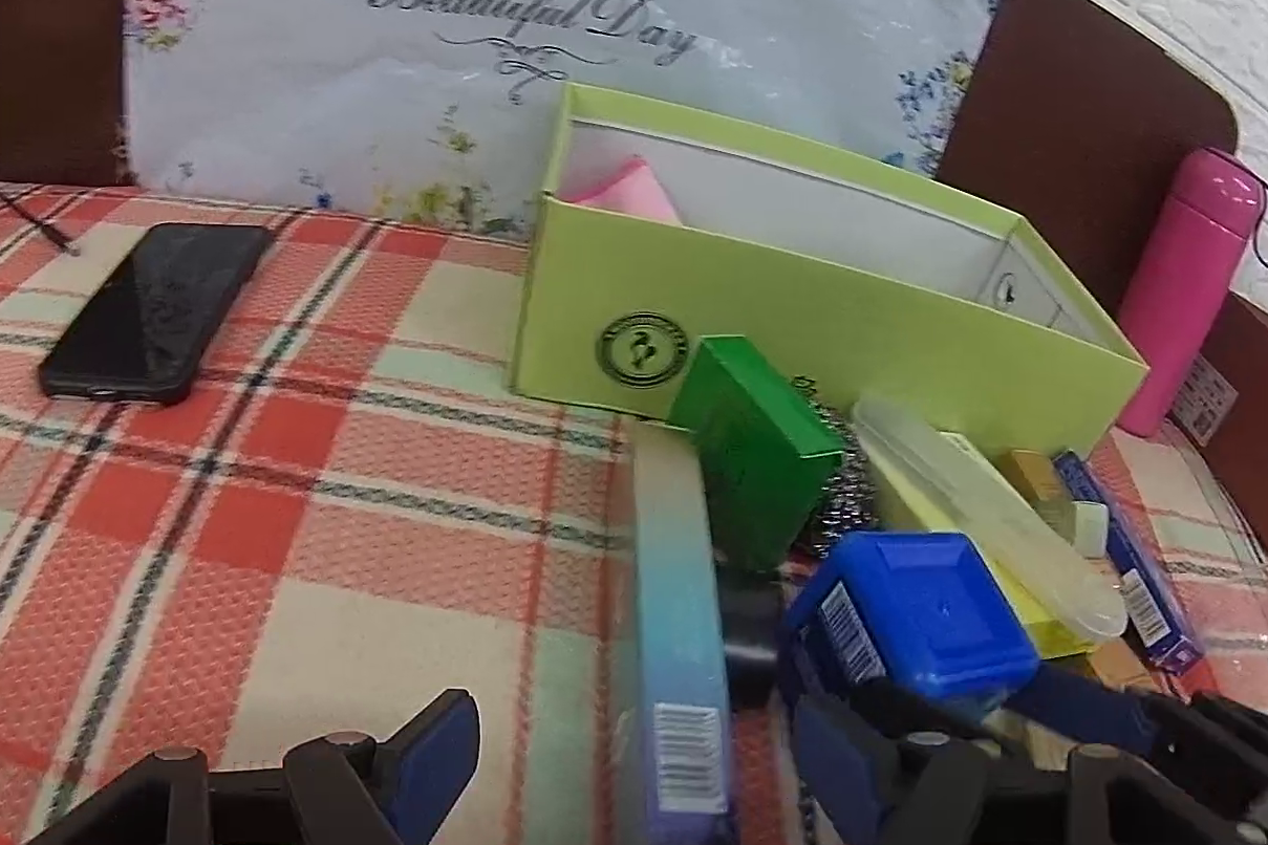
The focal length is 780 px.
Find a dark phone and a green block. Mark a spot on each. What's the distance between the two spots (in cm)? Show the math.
Dark phone: at (137, 341), depth ≈ 27.0 cm
Green block: at (767, 450), depth ≈ 24.8 cm
Offset across the image ≈ 25.4 cm
Depth offset = 27.0 − 24.8 = 2.2 cm
Total distance = √(offset across the image² + depth offset²) = √(25.4² + 2.2²) = 25.5 cm
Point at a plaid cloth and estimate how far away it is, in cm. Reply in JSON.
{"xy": [45, 591], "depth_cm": 19.2}
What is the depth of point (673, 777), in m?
0.168
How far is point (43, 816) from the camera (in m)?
0.148
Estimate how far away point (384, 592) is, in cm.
23.1
